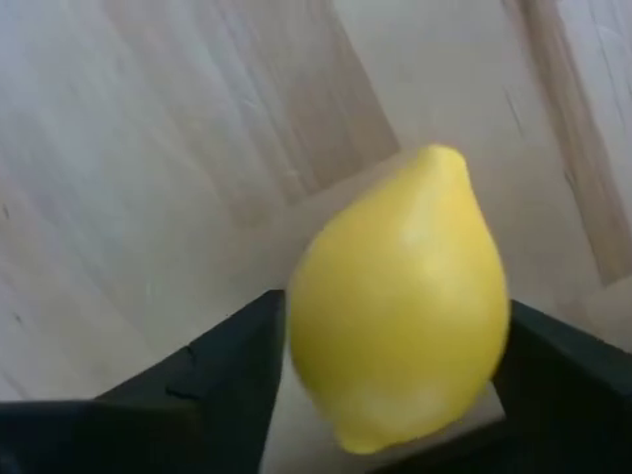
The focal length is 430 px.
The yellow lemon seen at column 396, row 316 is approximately 4.5 cm in width.
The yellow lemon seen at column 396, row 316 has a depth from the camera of 7.6 cm.
